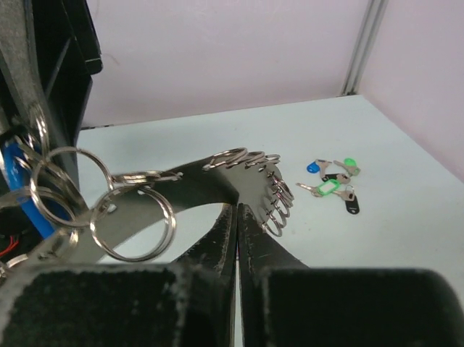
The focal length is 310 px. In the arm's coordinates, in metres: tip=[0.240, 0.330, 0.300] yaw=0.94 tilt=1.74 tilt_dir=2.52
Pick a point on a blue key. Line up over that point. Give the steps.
Blue key: at (31, 207)
Where the gripper would land: (237, 210)
Gap right in the picture: about -0.068 m
Gap up in the picture: about -0.035 m
Picture right, in the arm's axes = (cos(yaw), sin(yaw)) = (cos(0.94), sin(0.94)) = (0.590, 0.808)
Picture up, in the arm's axes = (-sin(yaw), cos(yaw)) = (-0.808, 0.590)
Move = gap right * picture right + gap up * picture up = -0.068 * (0.590, 0.808) + (-0.035) * (-0.808, 0.590) = (-0.012, -0.076) m
Target = tip + move = (0.240, 0.330) + (-0.012, -0.076) = (0.228, 0.254) m
Length of the move = sqrt((-0.012)^2 + (-0.076)^2) = 0.077 m
Lined up to begin with (within 0.02 m)? 0.077 >= 0.02, so no
